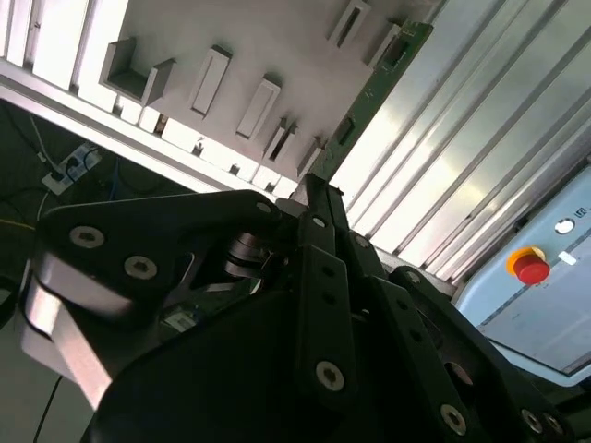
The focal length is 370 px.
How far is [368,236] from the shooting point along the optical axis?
40.2 cm

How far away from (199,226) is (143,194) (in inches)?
52.00

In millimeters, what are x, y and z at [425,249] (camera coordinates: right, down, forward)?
(146, 35, 407)

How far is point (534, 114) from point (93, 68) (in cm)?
39.4

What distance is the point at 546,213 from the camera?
34.4 cm

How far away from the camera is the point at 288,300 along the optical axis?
8.8 cm

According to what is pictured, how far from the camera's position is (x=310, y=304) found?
0.08 metres

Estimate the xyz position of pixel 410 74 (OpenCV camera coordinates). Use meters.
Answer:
(0.100, -0.124, 0.312)

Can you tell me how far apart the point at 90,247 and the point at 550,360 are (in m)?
0.55

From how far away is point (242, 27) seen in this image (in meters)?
0.29

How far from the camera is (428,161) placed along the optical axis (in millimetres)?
353

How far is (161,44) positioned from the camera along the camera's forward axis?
0.980 ft

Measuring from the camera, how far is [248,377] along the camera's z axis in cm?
6.6

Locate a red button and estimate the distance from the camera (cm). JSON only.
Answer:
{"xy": [528, 268], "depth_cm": 35.1}

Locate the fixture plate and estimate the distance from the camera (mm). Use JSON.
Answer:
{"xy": [278, 38], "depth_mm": 294}

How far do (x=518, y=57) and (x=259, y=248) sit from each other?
31.0 cm

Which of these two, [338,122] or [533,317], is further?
[533,317]

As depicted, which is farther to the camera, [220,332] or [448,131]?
[448,131]

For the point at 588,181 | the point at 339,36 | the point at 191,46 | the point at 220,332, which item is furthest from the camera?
the point at 588,181
